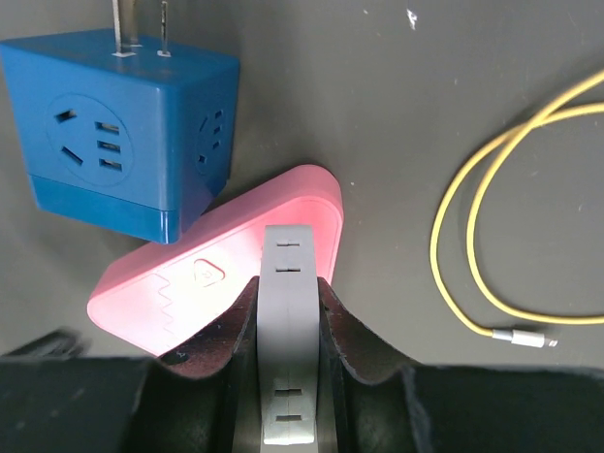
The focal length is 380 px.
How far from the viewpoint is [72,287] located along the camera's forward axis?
253 millimetres

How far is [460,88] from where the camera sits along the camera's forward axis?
0.149m

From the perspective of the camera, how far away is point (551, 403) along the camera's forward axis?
0.107ft

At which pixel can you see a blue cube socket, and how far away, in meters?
[126,132], 0.119 meters

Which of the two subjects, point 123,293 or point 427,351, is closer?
point 123,293

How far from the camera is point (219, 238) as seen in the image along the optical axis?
160mm

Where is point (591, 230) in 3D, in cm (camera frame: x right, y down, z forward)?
(12.9, 0.2, 16.7)

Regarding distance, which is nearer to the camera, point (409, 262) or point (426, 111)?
point (426, 111)

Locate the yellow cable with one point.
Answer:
(470, 239)

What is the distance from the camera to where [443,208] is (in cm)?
17.2

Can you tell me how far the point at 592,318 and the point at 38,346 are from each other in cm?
29.1

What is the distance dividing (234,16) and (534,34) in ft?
0.368

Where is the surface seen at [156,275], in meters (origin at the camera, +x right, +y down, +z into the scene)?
(-0.066, 0.022, 0.171)

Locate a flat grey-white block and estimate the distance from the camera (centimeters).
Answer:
[289, 258], 11.6 centimeters

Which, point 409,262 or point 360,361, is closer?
point 360,361

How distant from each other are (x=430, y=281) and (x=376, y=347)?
129mm

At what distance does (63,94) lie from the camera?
4.59 inches

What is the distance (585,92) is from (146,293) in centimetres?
19.9

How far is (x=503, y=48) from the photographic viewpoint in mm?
139

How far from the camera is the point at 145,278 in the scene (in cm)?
17.1
